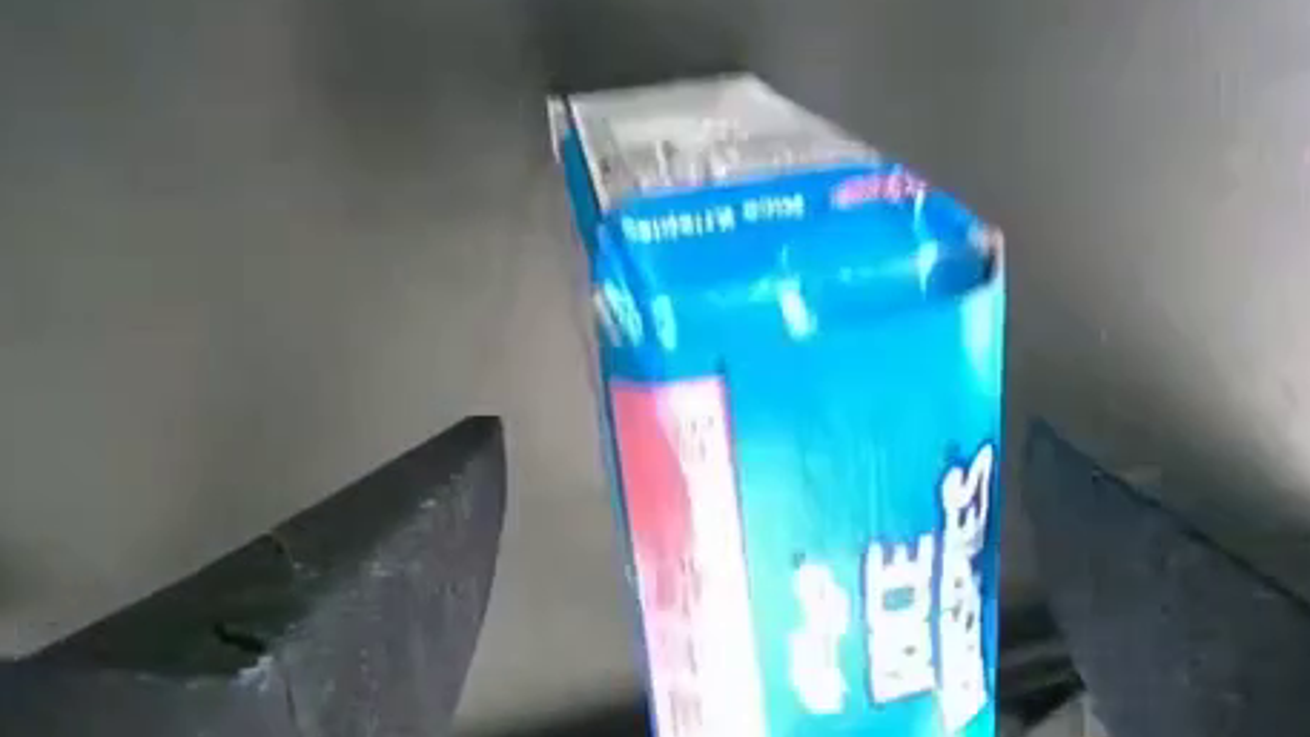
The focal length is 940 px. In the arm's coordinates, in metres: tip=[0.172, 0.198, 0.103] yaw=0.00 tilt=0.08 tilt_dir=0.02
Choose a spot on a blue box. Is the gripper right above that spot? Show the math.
Blue box: pixel (801, 293)
Going straight down, the gripper lands at: (787, 472)
Error right in the image ≈ -0.002 m
Error up in the image ≈ 0.027 m
Image right, in the arm's axes = (cos(yaw), sin(yaw)) = (cos(0.00), sin(0.00)) = (1.000, 0.000)
Image up, in the arm's axes = (-sin(yaw), cos(yaw)) = (0.000, 1.000)
Move = error right × image right + error up × image up = -0.002 × (1.000, 0.000) + 0.027 × (0.000, 1.000) = (-0.002, 0.027) m
Goal = tip + move = (0.172, 0.198) + (-0.002, 0.027) = (0.170, 0.225) m
Distance to move = √((-0.002)² + 0.027²) = 0.027 m
Lined up (within 0.02 m)? 0.027 ≥ 0.02, so no
